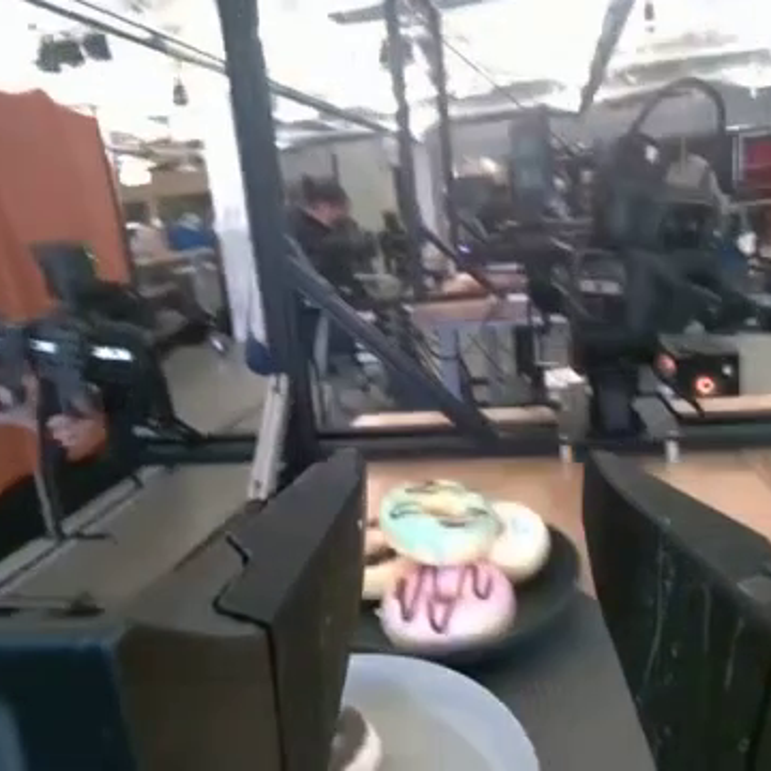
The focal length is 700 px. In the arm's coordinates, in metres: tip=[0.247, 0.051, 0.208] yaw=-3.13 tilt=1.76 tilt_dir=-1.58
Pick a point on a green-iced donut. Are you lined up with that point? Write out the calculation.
Green-iced donut: pixel (444, 523)
Going straight down, the gripper lands: below the picture
Error right in the picture ≈ -0.003 m
Error up in the picture ≈ 0.340 m
Picture right, in the arm's axes = (cos(yaw), sin(yaw)) = (cos(-3.13), sin(-3.13)) = (-1.000, -0.012)
Picture up, in the arm's axes = (-sin(yaw), cos(yaw)) = (0.012, -1.000)
Move = error right · picture right + error up · picture up = -0.003 · (-1.000, -0.012) + 0.340 · (0.012, -1.000) = (0.007, -0.340) m
Target = tip + move = (0.247, 0.051) + (0.007, -0.340) = (0.254, -0.289) m
Distance to move = √(0.007² + (-0.340)²) = 0.340 m
Lined up (within 0.02 m)? 0.340 ≥ 0.02, so no
